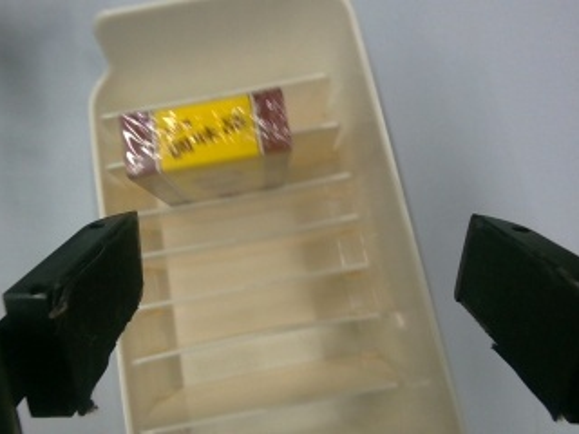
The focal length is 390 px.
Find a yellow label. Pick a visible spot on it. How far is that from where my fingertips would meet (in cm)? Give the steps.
Where the fingertips would meet: at (291, 239), depth ≈ 11.2 cm
Yellow label: at (205, 131), depth ≈ 13.7 cm
Ahead = object depth - fingertip depth = 13.7 - 11.2 = 2.5 cm
Right of the fingertips ≈ -2.8 cm
Down from the fingertips ≈ -3.6 cm
Straight-line distance = √(ahead² + right² + down²) = √(2.5² + (-2.8)² + (-3.6)²) = 5.2 cm
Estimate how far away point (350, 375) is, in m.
0.208
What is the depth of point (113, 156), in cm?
22.6
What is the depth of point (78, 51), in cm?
28.4
